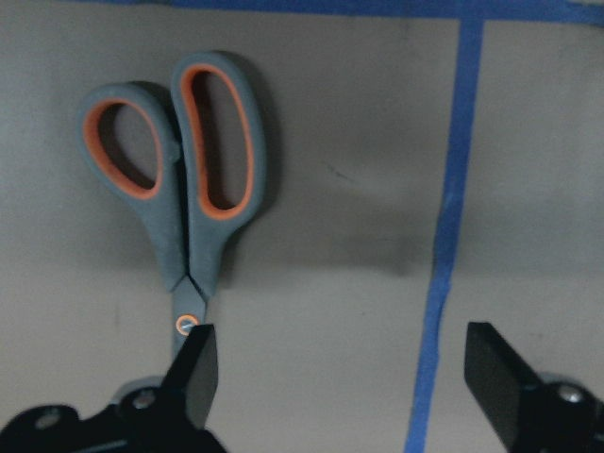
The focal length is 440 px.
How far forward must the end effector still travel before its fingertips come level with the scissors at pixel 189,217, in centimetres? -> 5.3 cm
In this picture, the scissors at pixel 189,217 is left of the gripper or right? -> left
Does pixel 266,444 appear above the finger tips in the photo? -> no
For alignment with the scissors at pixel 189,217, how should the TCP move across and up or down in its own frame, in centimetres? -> left 6.9 cm, up 3.2 cm
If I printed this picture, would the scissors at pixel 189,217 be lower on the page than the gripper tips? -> no
